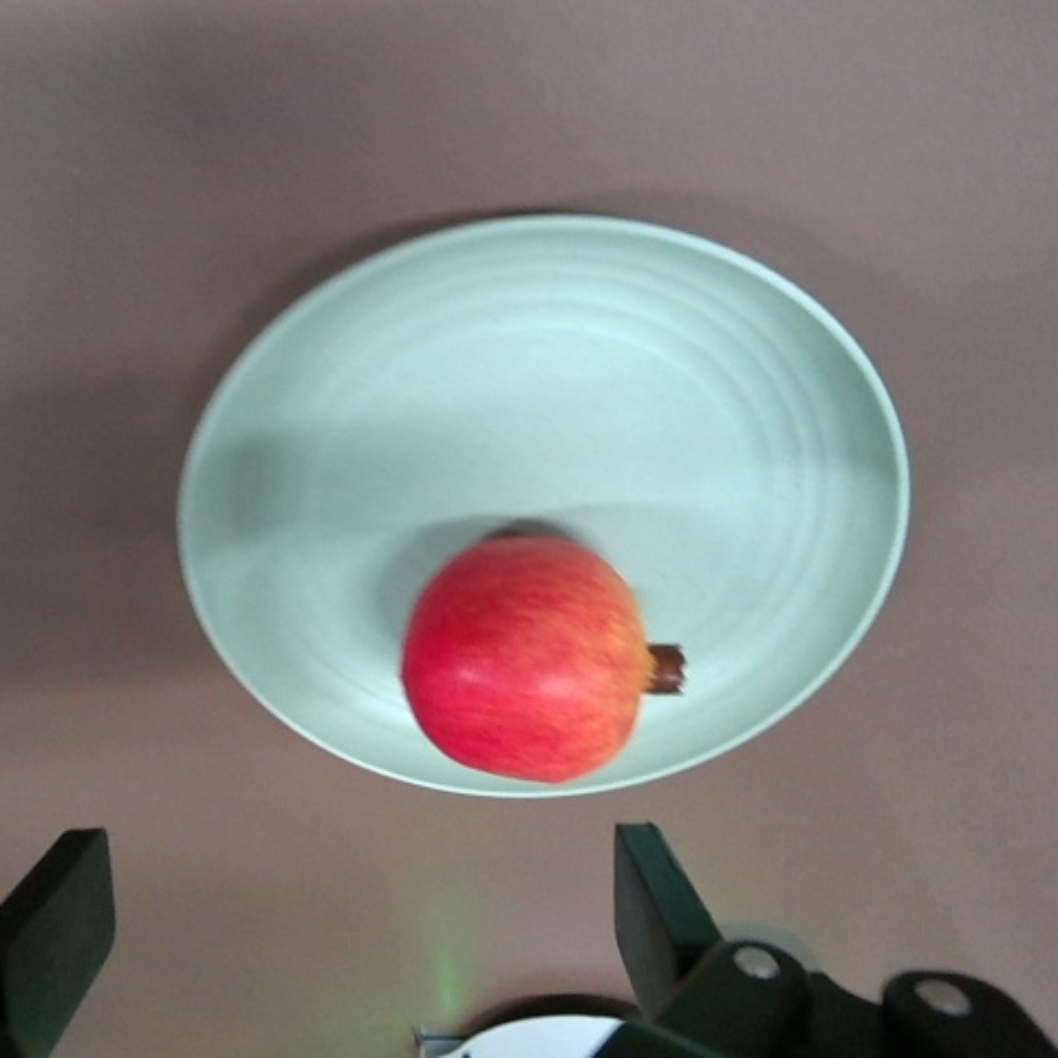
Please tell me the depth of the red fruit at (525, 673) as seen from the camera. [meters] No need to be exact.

0.24 m.

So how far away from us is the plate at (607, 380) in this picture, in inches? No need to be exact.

10 in.

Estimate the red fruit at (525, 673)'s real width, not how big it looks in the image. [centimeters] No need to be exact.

7 cm.

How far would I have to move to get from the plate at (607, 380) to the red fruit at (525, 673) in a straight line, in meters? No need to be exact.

0.09 m.

